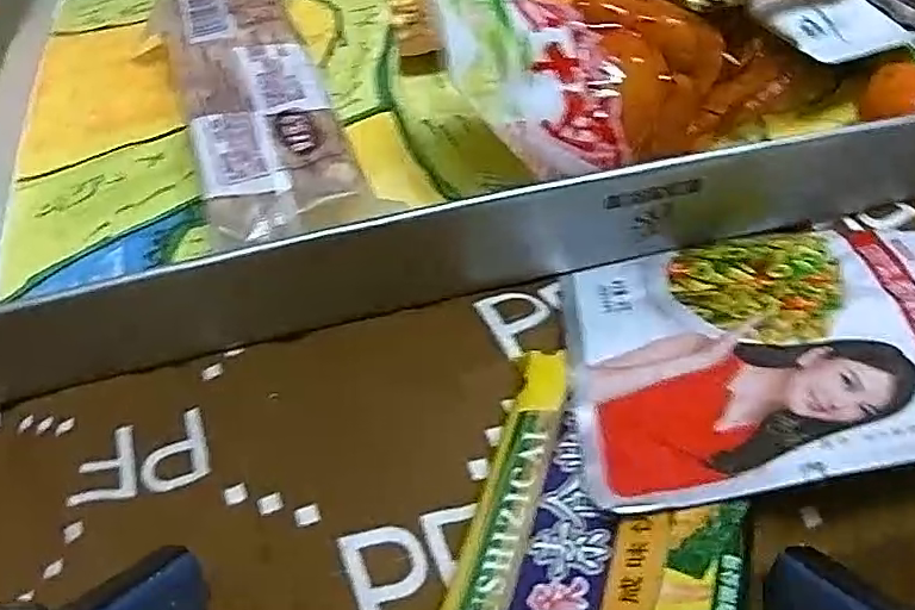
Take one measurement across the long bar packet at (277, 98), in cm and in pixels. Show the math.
True size ~ 3.8 cm
Edges: (187, 122), (327, 86)
Apparent size = sqrt((327 - 187)**2 + (122 - 86)**2) = 145 px
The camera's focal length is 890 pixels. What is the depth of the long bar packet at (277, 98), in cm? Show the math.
Depth = focal length * true size / apparent size = 890 * 3.8 / 145 = 23.3 cm
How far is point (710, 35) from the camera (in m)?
0.23
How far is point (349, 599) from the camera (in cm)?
15.4
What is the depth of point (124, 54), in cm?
29.0
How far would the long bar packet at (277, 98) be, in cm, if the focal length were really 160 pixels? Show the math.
Depth = focal length * true size / apparent size = 160 * 3.8 / 145 = 4.2 cm
